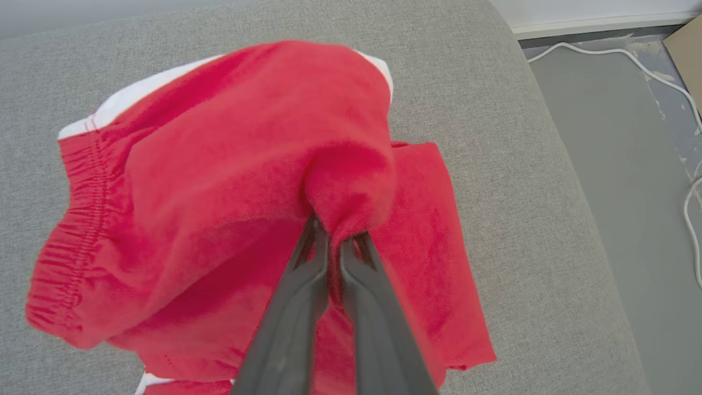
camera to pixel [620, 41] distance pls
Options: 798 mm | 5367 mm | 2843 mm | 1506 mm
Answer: 798 mm
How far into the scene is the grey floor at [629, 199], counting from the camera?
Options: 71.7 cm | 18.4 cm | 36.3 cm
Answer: 71.7 cm
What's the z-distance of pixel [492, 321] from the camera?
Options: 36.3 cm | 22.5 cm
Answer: 22.5 cm
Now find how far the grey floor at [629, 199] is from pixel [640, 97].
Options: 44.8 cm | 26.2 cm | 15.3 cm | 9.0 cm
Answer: 26.2 cm
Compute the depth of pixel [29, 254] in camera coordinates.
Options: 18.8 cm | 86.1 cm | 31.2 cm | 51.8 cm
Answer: 18.8 cm
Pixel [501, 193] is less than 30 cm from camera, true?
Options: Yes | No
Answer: Yes
